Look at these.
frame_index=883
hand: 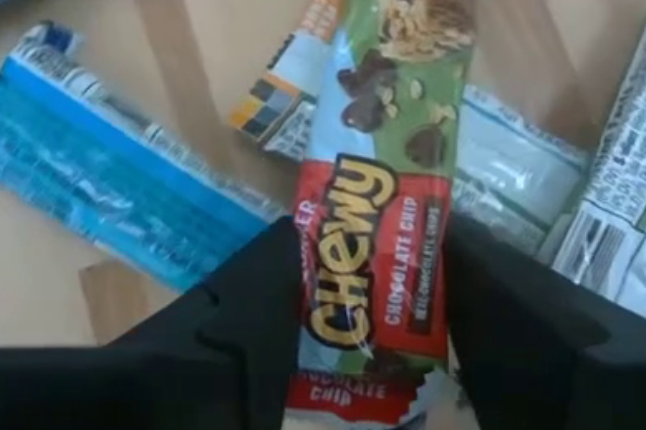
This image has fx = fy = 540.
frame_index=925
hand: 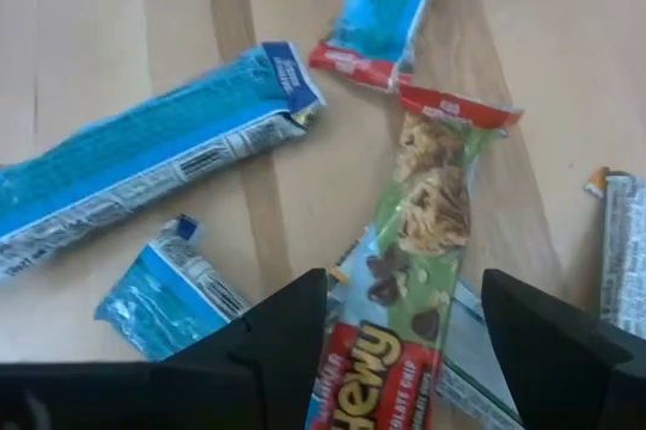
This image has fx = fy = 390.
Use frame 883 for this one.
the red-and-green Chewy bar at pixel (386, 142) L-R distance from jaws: Right by 0.002 m
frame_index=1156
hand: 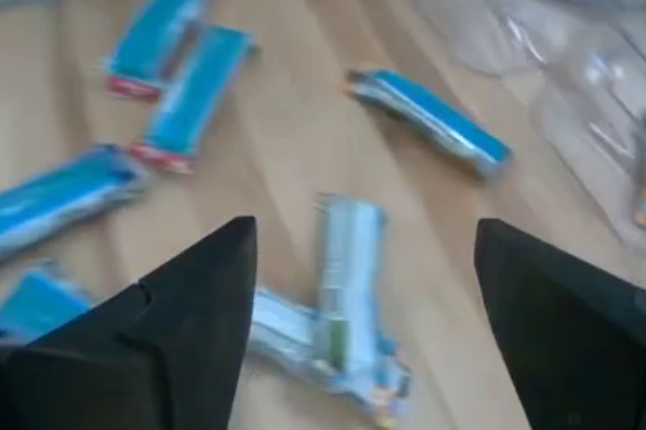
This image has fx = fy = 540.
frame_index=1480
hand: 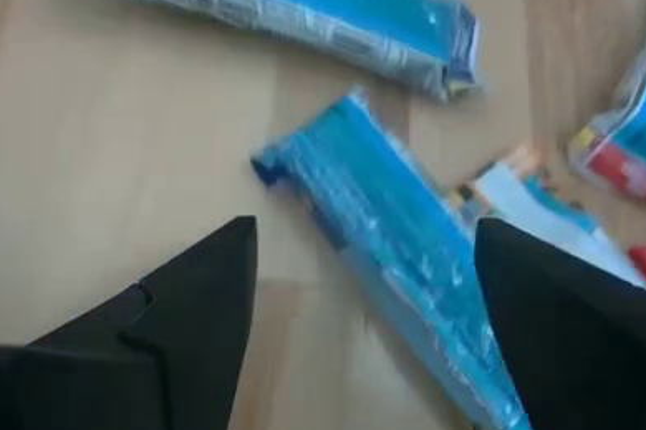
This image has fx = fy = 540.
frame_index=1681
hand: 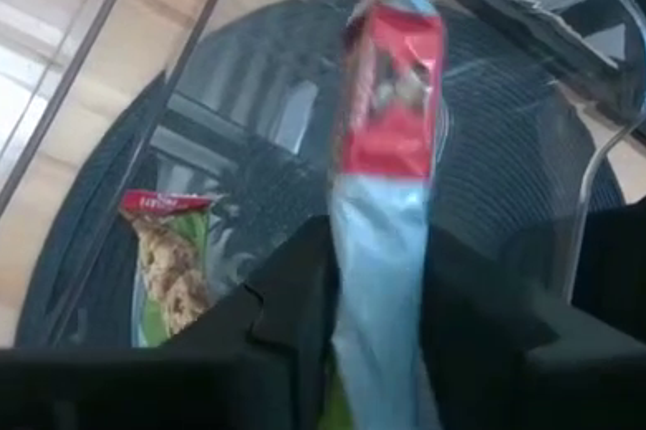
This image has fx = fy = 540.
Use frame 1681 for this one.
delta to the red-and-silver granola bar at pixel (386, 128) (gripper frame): Right by 0.000 m, up by 0.028 m and back by 0.015 m
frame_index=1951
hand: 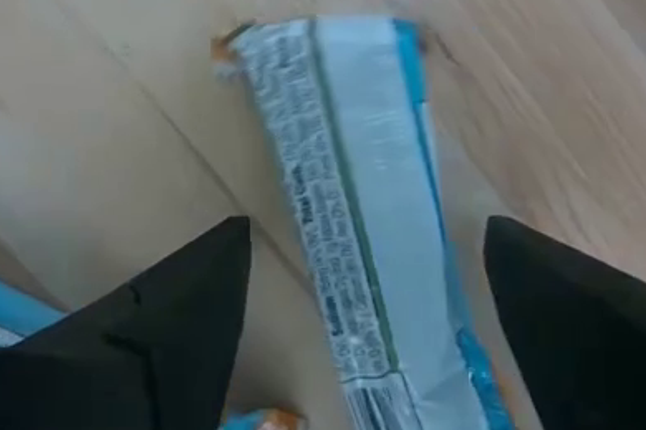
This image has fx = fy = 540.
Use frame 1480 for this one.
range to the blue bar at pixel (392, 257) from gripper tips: 0.022 m
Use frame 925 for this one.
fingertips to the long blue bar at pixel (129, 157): Left by 0.087 m, up by 0.031 m and forward by 0.026 m
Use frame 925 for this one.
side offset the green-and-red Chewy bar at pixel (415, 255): Right by 0.002 m
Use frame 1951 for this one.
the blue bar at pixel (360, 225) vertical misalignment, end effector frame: Up by 0.007 m
